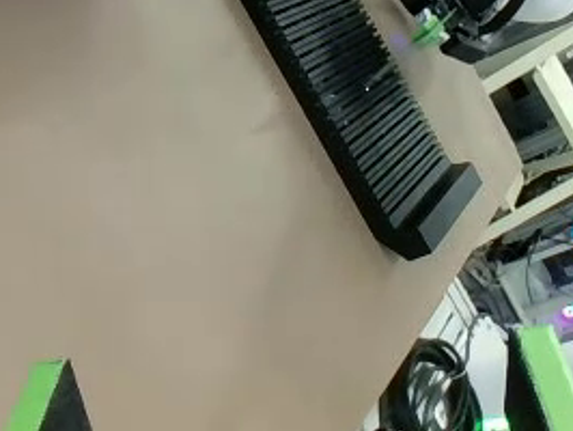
Along the camera's viewing axis, the point at 375,179 is 0.76 metres out.
As the crow flies, the point at 259,233 to the point at 134,373 is 0.18 metres.
The point at 82,95 lies at roughly 0.54 metres from the camera.
From the viewpoint of this photo, the point at 44,87 is 0.52 metres away.
Measured point to point, the point at 44,87 and the point at 233,427 are 0.27 metres apart.
The point at 134,373 is at a depth of 0.50 metres.
